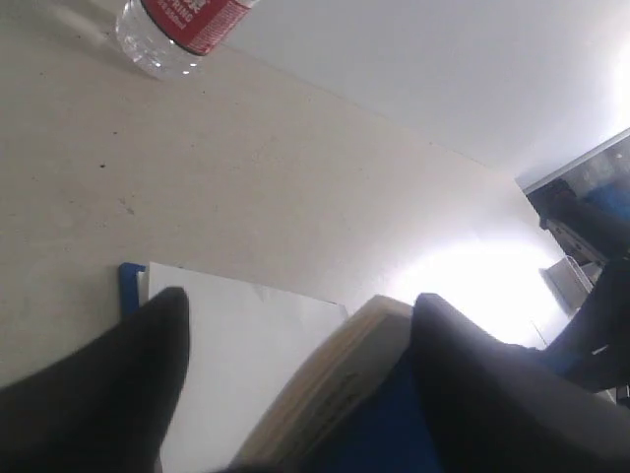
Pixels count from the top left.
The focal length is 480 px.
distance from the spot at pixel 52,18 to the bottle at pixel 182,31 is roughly 0.089 m
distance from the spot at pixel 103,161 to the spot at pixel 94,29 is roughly 0.138 m
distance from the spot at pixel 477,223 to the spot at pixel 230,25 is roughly 0.681 m
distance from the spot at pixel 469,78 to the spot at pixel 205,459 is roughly 0.752 m
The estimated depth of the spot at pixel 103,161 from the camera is 0.296 m.
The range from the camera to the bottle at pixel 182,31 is 0.352 m.
